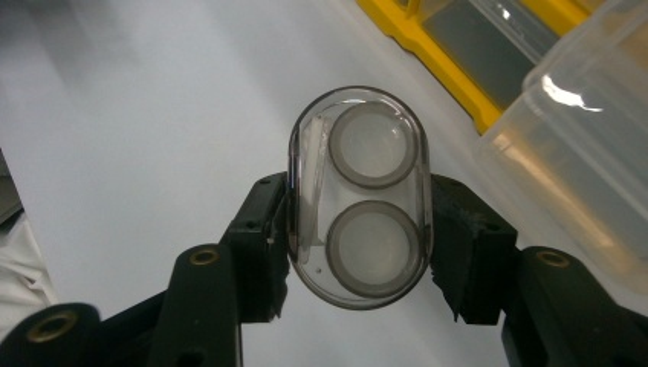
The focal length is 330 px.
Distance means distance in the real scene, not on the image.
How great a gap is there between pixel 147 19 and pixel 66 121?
12.3 centimetres

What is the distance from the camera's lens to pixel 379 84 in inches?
11.42

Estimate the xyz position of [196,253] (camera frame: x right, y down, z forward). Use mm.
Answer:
(-26, 14, 68)

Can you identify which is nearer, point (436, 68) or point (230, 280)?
point (230, 280)

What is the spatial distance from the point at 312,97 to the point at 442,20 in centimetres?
11.7

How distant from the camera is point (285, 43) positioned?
30.7cm

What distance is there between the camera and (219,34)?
0.313 metres

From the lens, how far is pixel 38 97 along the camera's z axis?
0.991 feet

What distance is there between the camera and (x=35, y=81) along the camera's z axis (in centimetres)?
30.7

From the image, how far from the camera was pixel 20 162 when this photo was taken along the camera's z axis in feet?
0.935

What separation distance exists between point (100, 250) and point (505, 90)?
0.329 metres

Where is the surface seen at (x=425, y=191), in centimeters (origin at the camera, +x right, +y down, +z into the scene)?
(2.5, 0.2, 8.2)

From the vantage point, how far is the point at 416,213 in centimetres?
8.1

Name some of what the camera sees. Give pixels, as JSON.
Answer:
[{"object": "clear oval case", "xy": [359, 196]}]

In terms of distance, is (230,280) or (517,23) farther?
(517,23)

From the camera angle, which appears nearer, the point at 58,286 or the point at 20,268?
the point at 58,286

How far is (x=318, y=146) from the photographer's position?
0.271 feet

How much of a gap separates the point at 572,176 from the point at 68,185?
387 mm
